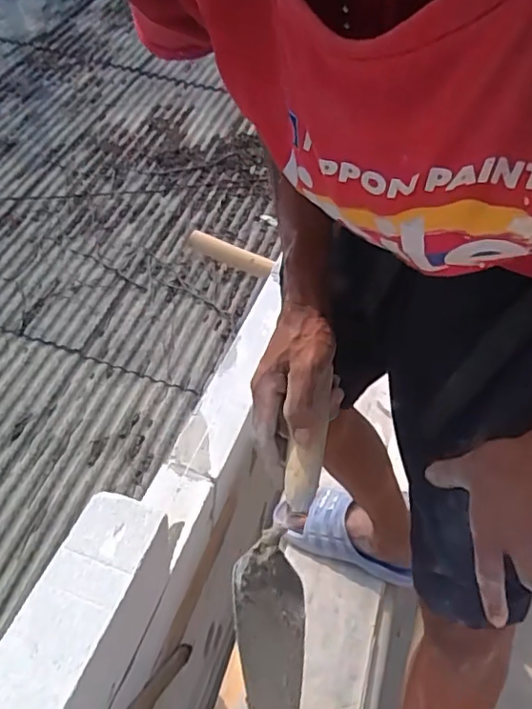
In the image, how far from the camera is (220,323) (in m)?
2.762

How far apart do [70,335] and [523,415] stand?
2.473 meters

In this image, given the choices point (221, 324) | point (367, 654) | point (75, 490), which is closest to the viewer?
point (367, 654)

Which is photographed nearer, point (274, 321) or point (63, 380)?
point (274, 321)

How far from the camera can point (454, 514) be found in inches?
18.71

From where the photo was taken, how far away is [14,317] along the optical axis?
8.805 feet

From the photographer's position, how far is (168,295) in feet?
9.294

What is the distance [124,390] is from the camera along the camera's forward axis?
2522 mm

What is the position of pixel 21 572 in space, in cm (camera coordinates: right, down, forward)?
(-89.1, 79.3, 207.1)

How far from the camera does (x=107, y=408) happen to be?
246.6 cm

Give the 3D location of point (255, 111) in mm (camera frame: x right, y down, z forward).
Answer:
(-6, -129, 302)

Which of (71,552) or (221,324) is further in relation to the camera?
(221,324)

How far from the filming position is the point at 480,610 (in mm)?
468

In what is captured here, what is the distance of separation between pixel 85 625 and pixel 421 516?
0.374m

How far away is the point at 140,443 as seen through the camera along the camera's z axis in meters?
2.386

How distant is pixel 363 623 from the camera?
0.891m

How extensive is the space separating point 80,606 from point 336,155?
56.3cm

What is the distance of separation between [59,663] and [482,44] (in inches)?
25.09

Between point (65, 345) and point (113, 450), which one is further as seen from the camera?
point (65, 345)

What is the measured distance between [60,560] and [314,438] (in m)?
0.370

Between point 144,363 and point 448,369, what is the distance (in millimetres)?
2245

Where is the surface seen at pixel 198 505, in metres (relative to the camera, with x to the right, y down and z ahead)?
(-0.110, 0.247, 0.931)

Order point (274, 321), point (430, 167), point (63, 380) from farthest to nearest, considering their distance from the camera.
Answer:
point (63, 380) > point (274, 321) > point (430, 167)
